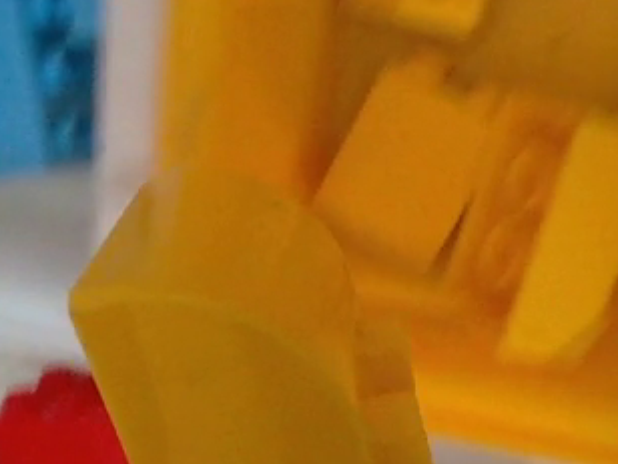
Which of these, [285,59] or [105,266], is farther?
[285,59]

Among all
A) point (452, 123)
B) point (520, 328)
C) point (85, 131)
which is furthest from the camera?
point (85, 131)

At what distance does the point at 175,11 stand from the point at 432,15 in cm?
5.9

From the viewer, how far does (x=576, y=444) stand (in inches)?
6.23

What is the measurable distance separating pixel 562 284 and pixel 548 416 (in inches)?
1.12

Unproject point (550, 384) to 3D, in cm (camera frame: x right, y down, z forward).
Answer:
(4.8, 3.0, 15.5)

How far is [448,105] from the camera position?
0.563ft

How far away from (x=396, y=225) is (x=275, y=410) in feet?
0.371

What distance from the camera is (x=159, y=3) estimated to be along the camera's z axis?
12.4 cm

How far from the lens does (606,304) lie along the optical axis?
150 millimetres

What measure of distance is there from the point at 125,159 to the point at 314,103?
5.7 centimetres

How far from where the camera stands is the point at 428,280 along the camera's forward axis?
0.580 ft

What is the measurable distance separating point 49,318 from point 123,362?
12.7 cm

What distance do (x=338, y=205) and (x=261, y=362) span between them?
11.4 cm

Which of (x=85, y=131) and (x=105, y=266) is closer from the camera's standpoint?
(x=105, y=266)

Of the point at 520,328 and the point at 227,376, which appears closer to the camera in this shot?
the point at 227,376

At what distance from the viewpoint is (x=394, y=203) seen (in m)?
0.175

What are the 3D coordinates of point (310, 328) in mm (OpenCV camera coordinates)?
(0, 8, 69)

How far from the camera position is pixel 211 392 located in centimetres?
6.6

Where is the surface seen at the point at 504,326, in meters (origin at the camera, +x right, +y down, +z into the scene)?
(0.041, 0.020, 0.165)

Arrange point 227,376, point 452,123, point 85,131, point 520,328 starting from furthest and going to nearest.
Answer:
1. point 85,131
2. point 452,123
3. point 520,328
4. point 227,376

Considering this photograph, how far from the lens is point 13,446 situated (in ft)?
0.688

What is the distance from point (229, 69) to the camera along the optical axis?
0.132 m
